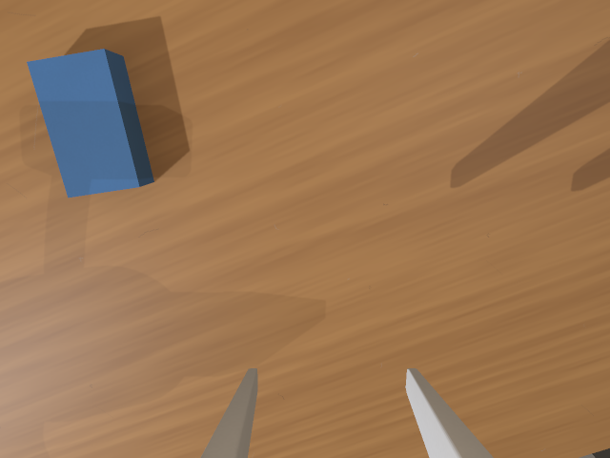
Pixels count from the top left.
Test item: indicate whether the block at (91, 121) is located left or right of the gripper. left
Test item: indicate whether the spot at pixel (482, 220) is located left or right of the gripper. right
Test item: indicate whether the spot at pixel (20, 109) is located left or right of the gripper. left
